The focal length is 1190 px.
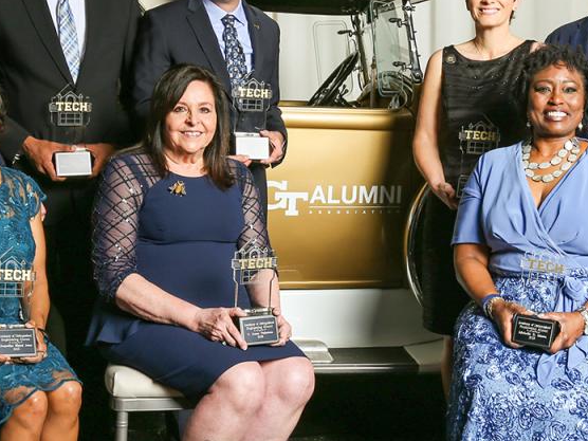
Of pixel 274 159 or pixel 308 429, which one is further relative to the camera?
pixel 308 429

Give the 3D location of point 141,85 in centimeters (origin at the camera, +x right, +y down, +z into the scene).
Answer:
(-43, -38, 339)

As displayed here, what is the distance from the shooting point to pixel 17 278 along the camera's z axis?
8.80 feet

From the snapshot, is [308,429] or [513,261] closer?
[513,261]

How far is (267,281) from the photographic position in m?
2.97

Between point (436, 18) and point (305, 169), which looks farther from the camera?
point (436, 18)

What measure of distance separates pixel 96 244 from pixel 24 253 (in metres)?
0.17

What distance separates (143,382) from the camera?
2.78m

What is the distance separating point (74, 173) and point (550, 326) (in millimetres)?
1329

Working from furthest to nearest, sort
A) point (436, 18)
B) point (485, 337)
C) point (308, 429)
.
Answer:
point (436, 18) > point (308, 429) > point (485, 337)

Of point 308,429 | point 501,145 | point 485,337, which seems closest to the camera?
point 485,337

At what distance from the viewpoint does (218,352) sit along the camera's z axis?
8.96 ft

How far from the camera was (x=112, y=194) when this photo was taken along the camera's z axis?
2873 millimetres

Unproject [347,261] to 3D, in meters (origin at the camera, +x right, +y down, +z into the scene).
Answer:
(0.18, 0.14, 4.01)

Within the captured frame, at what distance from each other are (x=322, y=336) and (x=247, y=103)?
1.00 meters

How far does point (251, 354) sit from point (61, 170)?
2.68 ft

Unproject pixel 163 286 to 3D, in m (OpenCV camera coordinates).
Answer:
(-0.32, 0.16, 2.89)

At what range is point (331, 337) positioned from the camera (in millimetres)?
4060

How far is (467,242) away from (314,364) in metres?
0.77

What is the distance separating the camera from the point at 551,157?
297cm

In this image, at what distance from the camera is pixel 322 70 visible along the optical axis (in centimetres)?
465

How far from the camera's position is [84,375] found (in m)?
3.51

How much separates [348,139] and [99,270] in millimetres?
1289
